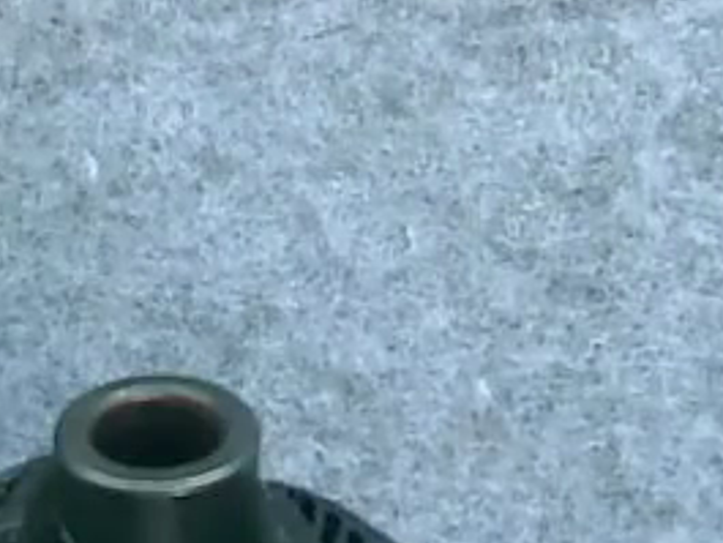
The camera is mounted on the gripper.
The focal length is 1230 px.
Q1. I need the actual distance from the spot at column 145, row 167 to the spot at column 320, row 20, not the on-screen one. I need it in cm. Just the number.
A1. 3.5

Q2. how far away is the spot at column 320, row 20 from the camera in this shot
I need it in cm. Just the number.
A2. 18.6

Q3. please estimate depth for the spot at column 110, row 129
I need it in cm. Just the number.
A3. 18.3

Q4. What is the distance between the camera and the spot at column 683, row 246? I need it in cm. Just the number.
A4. 17.8

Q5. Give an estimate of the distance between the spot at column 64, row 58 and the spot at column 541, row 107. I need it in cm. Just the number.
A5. 7.2

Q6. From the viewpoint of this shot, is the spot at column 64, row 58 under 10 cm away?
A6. No

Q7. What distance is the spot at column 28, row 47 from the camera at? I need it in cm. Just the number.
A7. 18.6

